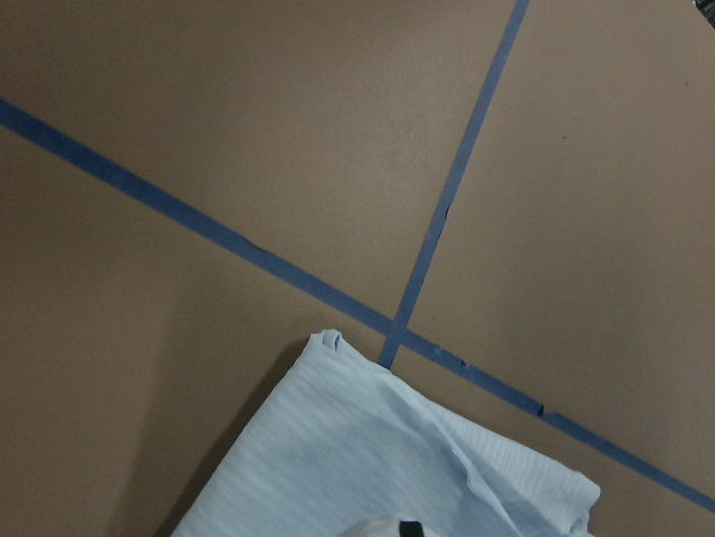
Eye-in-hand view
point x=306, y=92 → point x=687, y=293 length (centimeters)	35.4
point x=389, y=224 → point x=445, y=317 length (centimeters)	6.6
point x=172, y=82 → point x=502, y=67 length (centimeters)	21.5
